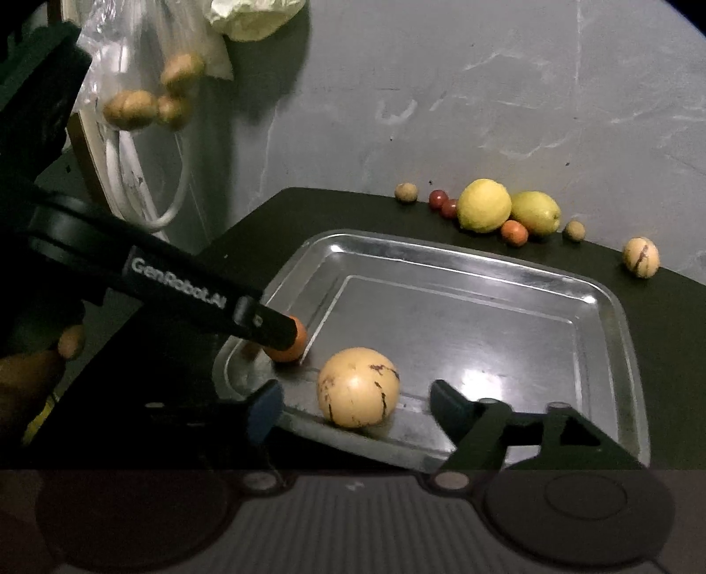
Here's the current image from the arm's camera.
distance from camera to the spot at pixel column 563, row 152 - 27.8 cm.
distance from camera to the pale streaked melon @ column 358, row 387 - 16.9 cm.
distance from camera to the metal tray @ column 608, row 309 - 23.2 cm.
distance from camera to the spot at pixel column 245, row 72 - 34.5 cm.
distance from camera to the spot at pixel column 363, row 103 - 33.4 cm.
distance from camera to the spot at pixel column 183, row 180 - 45.0 cm.
